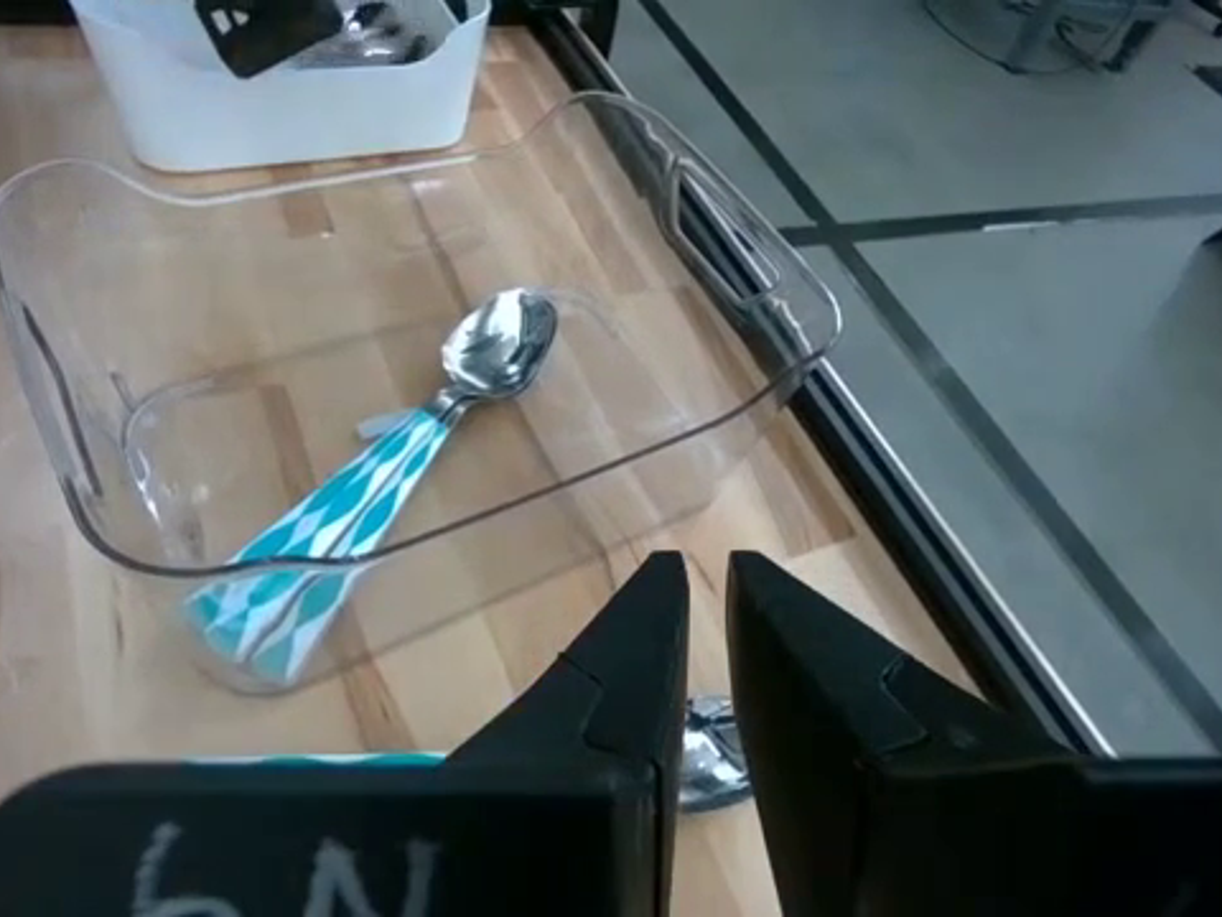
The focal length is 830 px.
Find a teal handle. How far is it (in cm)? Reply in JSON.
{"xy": [260, 615], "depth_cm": 28.0}
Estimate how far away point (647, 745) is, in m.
0.061
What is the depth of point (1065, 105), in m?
2.843
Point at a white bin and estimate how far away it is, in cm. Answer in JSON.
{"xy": [210, 118], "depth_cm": 40.9}
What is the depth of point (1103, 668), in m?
1.435
